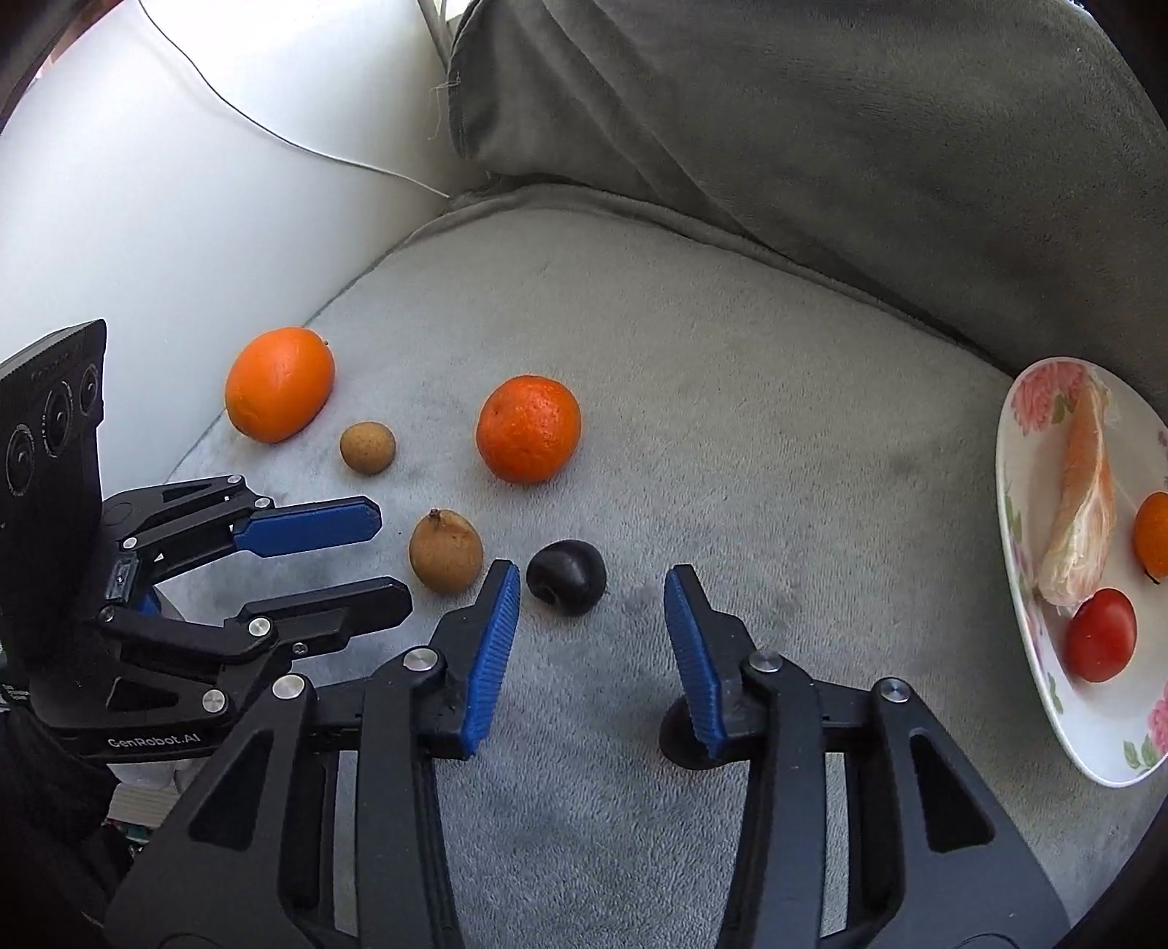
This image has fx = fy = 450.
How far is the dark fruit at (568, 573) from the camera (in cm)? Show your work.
True size: about 2.4 cm
Opposite edges: (535, 554), (603, 593)
Size in the image = sqrt((603 - 535)^2 + (593 - 554)^2) = 78 px
Distance = focal length * true size / size in the image = 450 * 2.4 / 78 = 13.8 cm
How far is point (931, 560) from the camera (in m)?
0.118
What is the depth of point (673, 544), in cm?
14.6
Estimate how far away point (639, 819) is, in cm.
9.8
